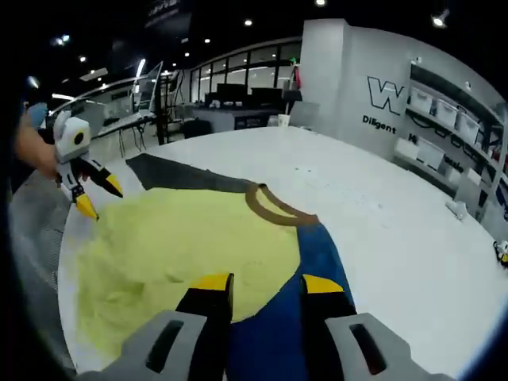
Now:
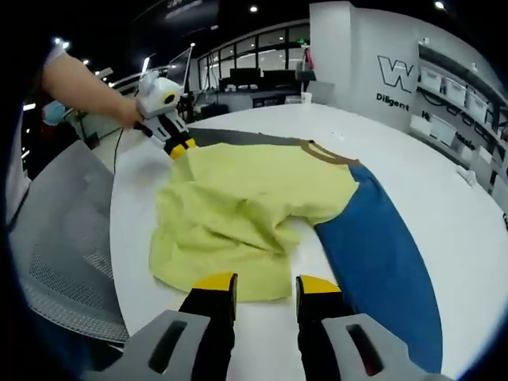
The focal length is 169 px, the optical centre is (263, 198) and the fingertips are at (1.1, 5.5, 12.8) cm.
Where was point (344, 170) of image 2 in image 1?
[290, 235]
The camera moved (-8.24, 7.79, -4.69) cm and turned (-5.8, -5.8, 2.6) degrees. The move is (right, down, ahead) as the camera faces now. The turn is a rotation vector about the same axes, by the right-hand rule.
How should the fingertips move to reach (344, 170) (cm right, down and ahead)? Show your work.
Match in image 1: (290, 235)
Lens distortion: too large to triangulate
Depth ≈ 27.3 cm
Right of the camera ≈ 14.4 cm
Down from the camera ≈ -5.1 cm
Offset = (right, down, depth) − fingertips = (14.4, -5.1, 27.3) − (1.1, 5.5, 12.8) = (13.3, -10.6, 14.5) cm
Between the fingers? no
